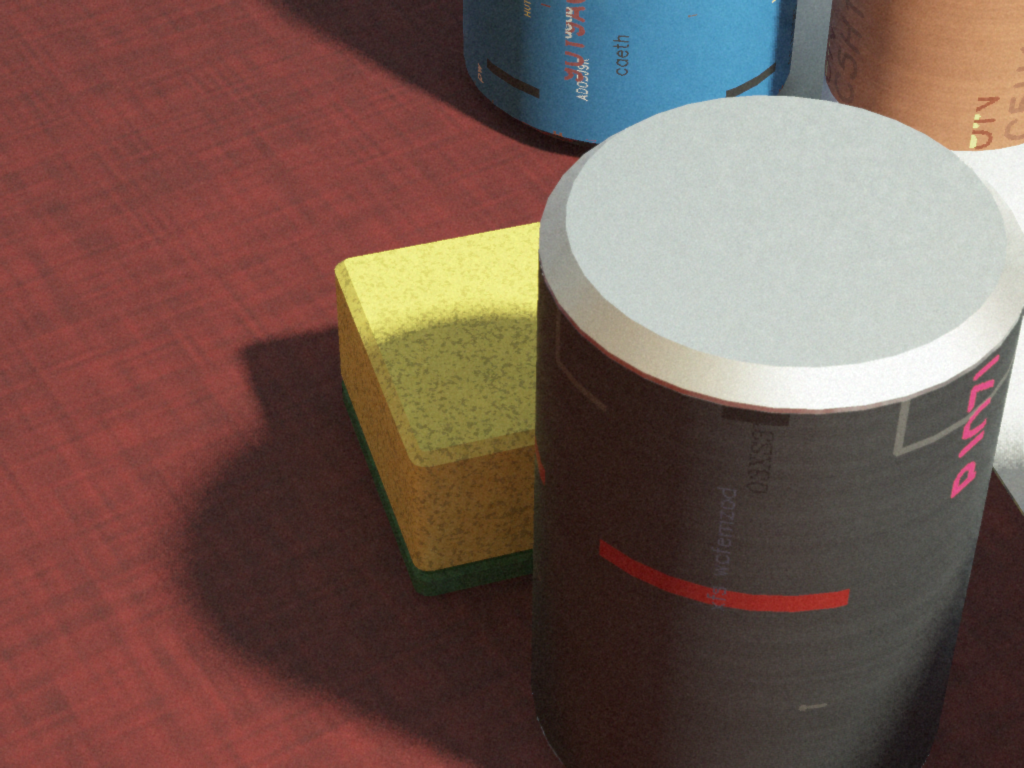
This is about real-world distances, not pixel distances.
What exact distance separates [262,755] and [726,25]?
206mm

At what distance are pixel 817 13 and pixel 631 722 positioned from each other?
26.5 centimetres

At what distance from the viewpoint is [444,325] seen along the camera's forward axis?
0.432 metres

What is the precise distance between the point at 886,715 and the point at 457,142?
0.714ft

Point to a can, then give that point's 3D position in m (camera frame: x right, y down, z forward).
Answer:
(763, 435), at (0.035, 0.007, 0.317)

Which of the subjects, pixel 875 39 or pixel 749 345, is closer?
pixel 749 345

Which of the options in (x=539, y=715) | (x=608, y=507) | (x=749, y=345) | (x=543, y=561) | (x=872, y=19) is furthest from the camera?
(x=872, y=19)

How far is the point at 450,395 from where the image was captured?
0.417 meters

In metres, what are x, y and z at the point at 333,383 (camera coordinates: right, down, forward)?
(-0.038, 0.000, 0.475)

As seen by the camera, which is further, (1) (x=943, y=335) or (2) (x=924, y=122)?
(2) (x=924, y=122)

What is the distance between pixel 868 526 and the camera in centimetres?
33.2

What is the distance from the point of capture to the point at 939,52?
0.494 metres

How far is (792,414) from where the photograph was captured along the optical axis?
31.4 cm

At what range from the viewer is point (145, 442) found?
18.15 inches

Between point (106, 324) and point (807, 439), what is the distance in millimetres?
216

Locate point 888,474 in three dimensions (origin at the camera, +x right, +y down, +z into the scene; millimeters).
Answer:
(54, 13, 325)

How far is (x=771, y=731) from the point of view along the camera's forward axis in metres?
0.361

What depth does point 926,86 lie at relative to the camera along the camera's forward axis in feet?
1.644
